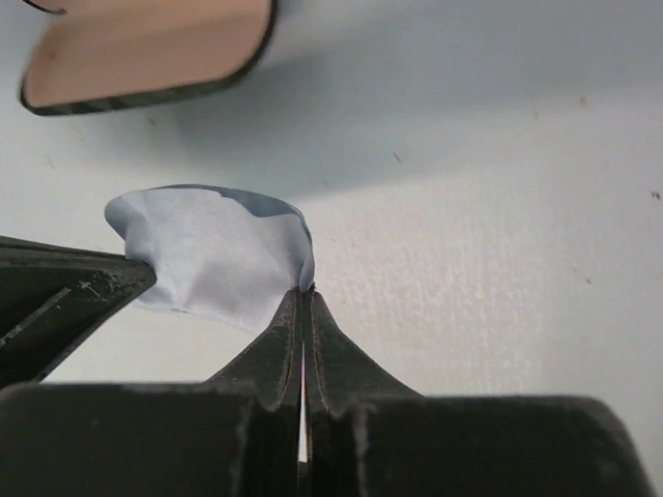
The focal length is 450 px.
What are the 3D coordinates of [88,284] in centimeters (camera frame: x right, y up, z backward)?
(-10.7, -1.6, -19.0)

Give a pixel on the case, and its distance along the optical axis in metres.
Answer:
[144, 48], 0.229 metres

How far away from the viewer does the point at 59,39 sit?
9.61 inches

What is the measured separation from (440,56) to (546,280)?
10.9 centimetres

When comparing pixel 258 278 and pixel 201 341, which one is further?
pixel 201 341

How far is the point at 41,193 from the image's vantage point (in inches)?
12.48

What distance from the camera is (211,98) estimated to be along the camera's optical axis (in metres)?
0.235

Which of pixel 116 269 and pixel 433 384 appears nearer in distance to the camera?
pixel 116 269

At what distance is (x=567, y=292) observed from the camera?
0.206 metres

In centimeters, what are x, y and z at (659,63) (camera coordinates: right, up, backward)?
(11.6, 6.6, -16.3)

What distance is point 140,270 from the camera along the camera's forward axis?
205 millimetres

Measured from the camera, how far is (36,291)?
0.175 meters

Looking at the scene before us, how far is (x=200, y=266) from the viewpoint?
18.7cm

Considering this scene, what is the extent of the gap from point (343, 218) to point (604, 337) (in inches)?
5.21

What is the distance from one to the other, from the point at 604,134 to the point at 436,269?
9.0 cm

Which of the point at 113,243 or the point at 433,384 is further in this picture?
the point at 113,243

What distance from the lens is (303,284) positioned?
0.143m

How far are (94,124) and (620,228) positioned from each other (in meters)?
0.289
